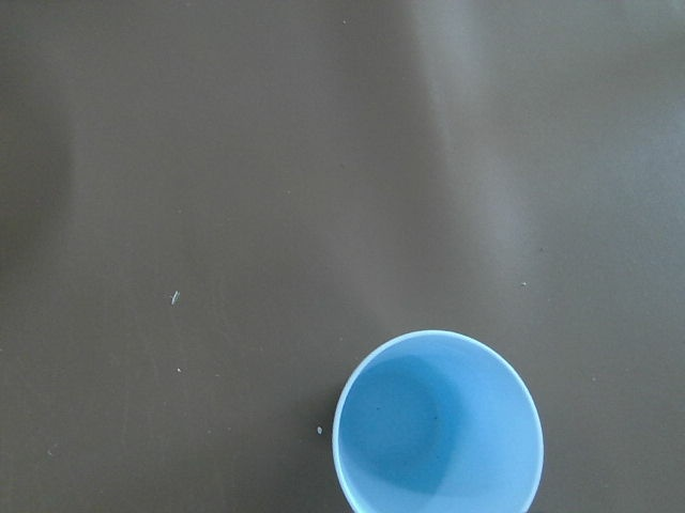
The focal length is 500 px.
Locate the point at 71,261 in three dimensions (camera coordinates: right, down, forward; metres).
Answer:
(-0.141, 0.001, 0.257)

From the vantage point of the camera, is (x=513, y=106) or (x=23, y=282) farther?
(x=513, y=106)

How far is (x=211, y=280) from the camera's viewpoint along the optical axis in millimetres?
263

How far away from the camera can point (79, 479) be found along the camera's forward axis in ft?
0.771

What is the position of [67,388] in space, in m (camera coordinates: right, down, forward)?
(-0.135, 0.063, 0.243)

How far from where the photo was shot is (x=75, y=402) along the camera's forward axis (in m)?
0.242

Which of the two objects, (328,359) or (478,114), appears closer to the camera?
(328,359)

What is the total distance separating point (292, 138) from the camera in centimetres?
28.7

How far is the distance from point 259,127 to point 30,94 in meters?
0.127

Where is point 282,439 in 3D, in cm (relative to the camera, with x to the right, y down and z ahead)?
(-3.1, 9.0, 24.9)

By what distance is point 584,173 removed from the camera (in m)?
0.304

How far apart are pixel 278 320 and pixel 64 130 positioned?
0.516ft

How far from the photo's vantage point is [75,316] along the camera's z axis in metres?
0.251

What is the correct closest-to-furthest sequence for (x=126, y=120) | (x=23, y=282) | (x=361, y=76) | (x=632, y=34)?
(x=23, y=282), (x=126, y=120), (x=361, y=76), (x=632, y=34)

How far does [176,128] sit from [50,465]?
0.600 feet

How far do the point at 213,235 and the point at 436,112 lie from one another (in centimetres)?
15.1

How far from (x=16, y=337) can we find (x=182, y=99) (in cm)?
15.3

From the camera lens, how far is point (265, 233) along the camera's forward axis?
27.3cm

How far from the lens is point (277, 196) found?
0.913ft

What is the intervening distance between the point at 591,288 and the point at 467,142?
0.111 metres

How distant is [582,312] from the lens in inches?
11.16

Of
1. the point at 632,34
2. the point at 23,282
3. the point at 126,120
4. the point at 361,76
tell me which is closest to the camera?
the point at 23,282

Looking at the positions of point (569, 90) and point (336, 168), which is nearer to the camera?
point (336, 168)
